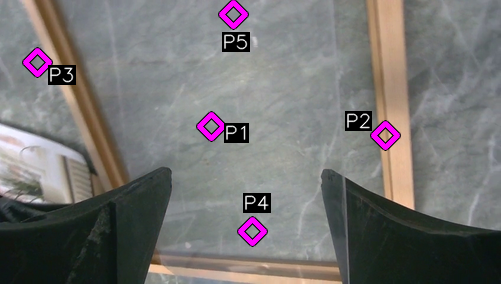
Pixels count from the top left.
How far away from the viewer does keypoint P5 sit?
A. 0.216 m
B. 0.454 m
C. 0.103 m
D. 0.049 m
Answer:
A
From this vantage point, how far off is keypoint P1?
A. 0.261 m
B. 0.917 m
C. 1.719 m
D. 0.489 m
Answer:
A
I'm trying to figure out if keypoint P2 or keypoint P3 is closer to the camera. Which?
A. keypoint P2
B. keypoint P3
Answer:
A
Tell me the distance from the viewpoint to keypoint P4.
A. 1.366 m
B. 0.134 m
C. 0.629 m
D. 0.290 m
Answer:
D
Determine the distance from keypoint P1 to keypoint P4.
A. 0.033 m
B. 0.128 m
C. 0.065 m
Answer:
B
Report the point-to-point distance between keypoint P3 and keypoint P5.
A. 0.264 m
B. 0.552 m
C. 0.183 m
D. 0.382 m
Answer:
A
